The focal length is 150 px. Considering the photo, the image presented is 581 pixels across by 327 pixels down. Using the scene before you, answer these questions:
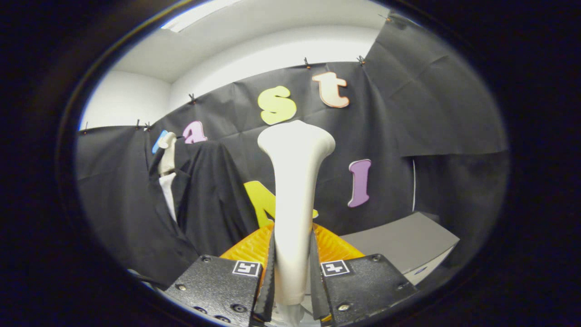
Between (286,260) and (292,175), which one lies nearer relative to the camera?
(286,260)

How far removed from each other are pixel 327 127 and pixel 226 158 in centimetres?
50.5

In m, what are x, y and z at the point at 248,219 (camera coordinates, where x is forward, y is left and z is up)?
(0.327, 0.113, -0.151)

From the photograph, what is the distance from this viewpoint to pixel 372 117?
2.139ft

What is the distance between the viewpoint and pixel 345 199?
2.324 ft

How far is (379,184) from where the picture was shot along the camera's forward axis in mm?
688

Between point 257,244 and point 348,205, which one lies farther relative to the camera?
point 348,205

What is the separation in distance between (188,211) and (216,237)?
4.31 inches

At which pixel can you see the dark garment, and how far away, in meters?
(204, 200), 0.301 meters

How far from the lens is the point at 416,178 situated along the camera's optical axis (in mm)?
618

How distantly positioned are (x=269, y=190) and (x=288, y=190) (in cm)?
59.3

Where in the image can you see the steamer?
(295, 181)

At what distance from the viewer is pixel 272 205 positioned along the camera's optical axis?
0.694 m

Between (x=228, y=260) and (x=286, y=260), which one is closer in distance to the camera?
(x=228, y=260)

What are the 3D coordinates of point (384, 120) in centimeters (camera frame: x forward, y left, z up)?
(63.3, -47.5, 27.7)

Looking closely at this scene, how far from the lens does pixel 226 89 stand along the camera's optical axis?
0.722 metres

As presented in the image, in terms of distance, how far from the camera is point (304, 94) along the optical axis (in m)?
0.698

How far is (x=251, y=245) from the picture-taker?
3.69 inches

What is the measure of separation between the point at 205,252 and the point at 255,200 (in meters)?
0.432
